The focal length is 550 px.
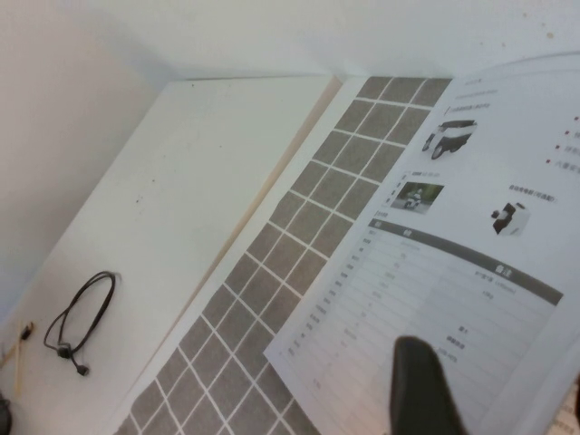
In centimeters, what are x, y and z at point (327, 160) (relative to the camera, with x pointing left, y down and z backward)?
(-3.9, -6.7, -53.5)

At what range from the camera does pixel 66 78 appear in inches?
40.09

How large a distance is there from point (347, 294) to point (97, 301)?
47.2 centimetres

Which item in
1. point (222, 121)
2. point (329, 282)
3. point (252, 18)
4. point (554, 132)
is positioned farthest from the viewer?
point (222, 121)

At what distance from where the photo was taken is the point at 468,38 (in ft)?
1.30

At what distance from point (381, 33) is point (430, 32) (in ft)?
0.18

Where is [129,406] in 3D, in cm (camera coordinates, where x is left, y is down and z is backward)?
(15.9, 17.8, -55.6)

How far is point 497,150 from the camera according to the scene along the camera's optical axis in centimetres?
35.2

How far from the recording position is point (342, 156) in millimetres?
521

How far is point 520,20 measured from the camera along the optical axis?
342mm

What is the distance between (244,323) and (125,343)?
0.684 ft

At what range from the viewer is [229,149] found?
71.1cm

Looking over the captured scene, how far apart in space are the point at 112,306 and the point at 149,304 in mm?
98

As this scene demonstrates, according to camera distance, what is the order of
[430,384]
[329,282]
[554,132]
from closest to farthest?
[430,384], [554,132], [329,282]

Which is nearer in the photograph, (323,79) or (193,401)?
(193,401)

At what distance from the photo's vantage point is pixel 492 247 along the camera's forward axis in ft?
1.05

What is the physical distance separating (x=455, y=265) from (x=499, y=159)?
0.07 metres

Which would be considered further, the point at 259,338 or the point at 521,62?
the point at 259,338

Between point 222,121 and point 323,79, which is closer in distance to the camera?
point 323,79

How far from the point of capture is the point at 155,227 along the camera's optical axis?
0.75 meters

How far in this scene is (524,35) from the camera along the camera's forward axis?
354 mm

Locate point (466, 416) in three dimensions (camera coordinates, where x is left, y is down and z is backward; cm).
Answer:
(-9.2, 9.6, -28.5)

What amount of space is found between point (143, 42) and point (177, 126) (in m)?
0.15
